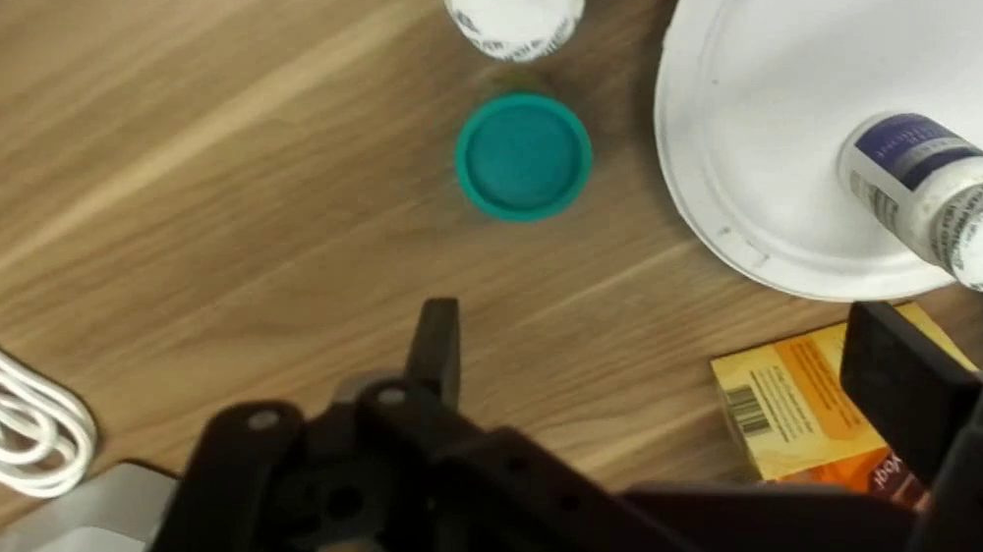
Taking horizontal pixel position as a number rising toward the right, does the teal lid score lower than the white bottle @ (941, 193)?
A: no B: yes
B: yes
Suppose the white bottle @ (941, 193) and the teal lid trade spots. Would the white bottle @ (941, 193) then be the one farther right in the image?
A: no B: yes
A: no
